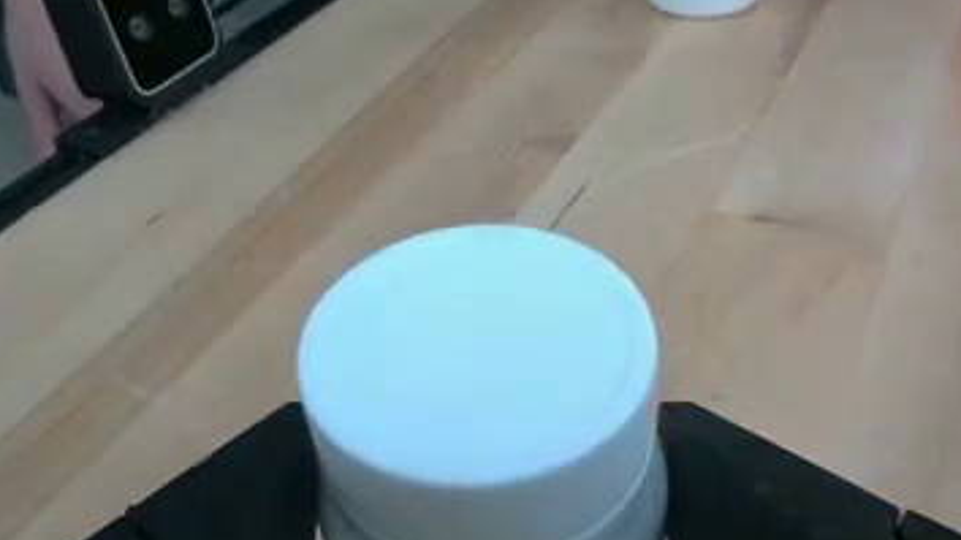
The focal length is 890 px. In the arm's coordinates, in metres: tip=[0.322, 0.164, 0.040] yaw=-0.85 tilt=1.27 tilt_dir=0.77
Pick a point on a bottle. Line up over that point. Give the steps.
Bottle: at (484, 497)
Where the gripper would land: (507, 449)
Error right in the image: about -0.002 m
Error up in the image: about -0.016 m
Image right, in the arm's axes = (cos(yaw), sin(yaw)) = (cos(-0.85), sin(-0.85)) = (0.660, -0.751)
Image up, in the arm's axes = (-sin(yaw), cos(yaw)) = (0.751, 0.660)
Move = error right * image right + error up * image up = -0.002 * (0.660, -0.751) + (-0.016) * (0.751, 0.660) = (-0.013, -0.009) m
Target = tip + move = (0.322, 0.164) + (-0.013, -0.009) = (0.309, 0.155) m
Length of the move = sqrt((-0.013)^2 + (-0.009)^2) = 0.016 m
Lined up before the move (within 0.02 m)? 0.016 < 0.02, so yes
